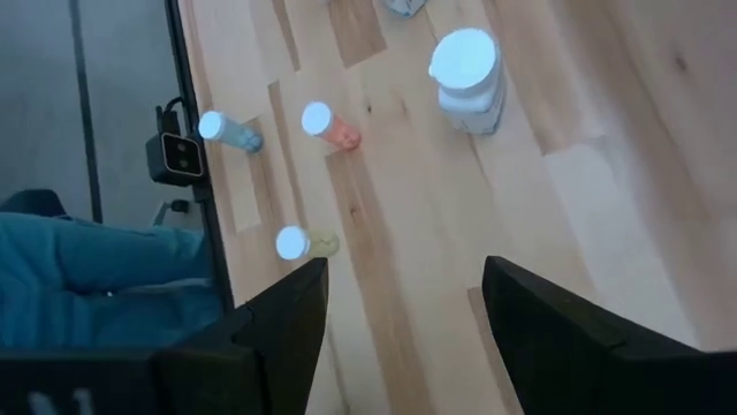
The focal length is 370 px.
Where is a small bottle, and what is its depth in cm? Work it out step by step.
Location: (219, 128)
Edge pixels: (199, 121), (263, 141)
Size in the image = √((263 - 199)² + (141 - 121)²) = 67 px
Actual size ≈ 6.6 cm
Distance = focal length × actual size / size in the image = 370 × 6.6 / 67 = 36.4 cm
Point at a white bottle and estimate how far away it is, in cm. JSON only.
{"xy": [466, 65], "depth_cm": 22.7}
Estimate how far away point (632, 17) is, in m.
0.268
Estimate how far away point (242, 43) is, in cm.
41.7
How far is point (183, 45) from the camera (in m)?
0.455
